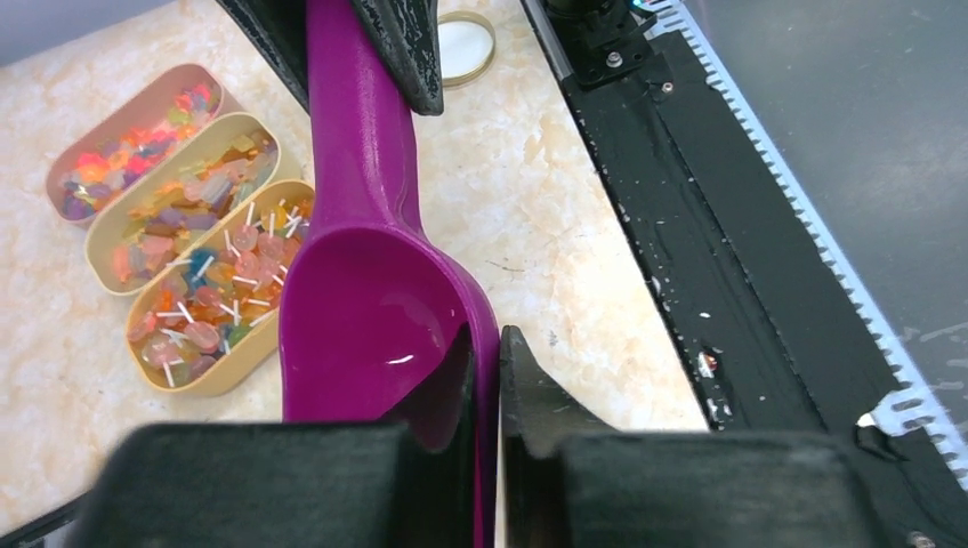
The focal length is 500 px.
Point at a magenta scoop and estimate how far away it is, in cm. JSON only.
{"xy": [381, 297], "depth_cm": 14.1}
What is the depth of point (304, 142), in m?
0.477
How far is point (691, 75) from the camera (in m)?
0.416
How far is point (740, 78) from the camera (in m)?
0.410
